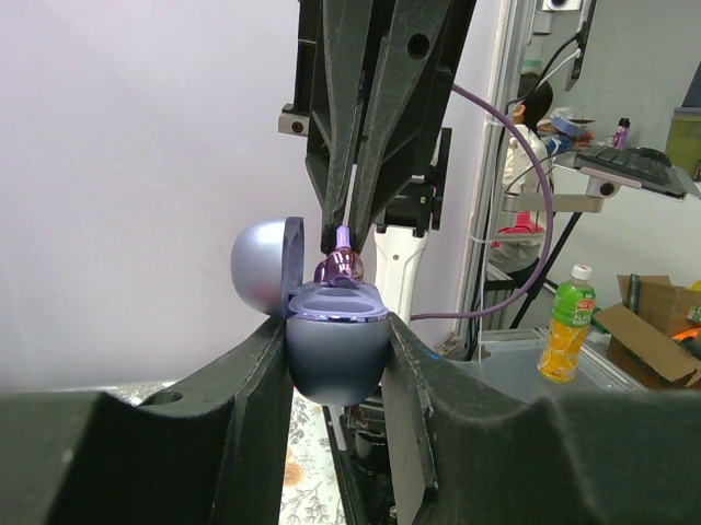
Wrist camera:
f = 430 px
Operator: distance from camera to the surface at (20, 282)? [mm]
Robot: About 692 mm
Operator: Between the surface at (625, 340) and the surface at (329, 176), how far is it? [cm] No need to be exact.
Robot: About 219 cm
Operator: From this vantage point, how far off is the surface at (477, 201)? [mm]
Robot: About 773 mm
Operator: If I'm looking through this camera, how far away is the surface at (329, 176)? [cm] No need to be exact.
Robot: About 15 cm
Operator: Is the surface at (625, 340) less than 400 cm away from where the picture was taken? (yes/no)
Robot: Yes
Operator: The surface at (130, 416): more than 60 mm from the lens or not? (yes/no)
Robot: No
